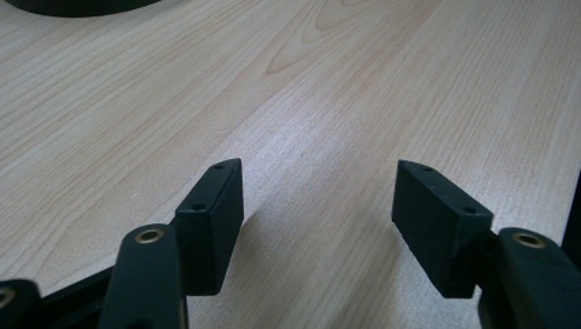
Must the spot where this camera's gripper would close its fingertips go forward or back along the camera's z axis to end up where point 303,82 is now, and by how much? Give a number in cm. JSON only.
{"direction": "forward", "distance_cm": 3.5}

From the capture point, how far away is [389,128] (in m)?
0.134

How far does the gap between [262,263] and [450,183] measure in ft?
0.214

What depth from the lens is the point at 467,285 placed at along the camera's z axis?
0.232 feet

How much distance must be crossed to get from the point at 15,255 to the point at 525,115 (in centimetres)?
21.7

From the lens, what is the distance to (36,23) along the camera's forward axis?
0.567 ft

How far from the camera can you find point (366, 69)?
0.505 feet

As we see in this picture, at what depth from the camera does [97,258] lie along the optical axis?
0.341ft

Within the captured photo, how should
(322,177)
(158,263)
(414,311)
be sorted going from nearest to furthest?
(158,263) → (414,311) → (322,177)

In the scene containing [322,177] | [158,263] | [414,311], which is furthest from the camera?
[322,177]

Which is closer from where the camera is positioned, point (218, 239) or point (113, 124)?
point (218, 239)

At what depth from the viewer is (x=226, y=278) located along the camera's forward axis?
0.332 feet

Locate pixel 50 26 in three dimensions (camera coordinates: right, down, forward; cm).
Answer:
(-14.0, -8.0, 17.2)

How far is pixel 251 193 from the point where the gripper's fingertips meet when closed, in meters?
0.026

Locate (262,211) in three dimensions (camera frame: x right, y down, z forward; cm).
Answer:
(-1.1, 1.8, 11.4)

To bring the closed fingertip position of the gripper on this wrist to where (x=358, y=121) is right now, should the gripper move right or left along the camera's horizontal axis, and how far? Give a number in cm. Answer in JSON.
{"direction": "right", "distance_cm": 2.1}

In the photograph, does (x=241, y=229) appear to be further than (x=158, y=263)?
Yes

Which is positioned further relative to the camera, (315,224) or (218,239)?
(315,224)

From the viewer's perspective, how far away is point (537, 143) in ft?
0.428

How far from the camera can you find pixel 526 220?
4.42 inches

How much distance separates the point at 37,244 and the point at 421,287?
136 millimetres

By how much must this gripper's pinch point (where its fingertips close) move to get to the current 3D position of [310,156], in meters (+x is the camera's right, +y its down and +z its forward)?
(-0.001, -0.011, 0.013)

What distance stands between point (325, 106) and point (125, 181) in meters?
0.093

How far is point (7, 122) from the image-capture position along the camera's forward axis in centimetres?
13.5

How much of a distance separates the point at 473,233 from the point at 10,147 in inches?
6.91

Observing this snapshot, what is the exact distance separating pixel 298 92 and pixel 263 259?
81mm

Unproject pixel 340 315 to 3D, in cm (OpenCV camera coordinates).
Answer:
(1.6, 4.9, 9.6)
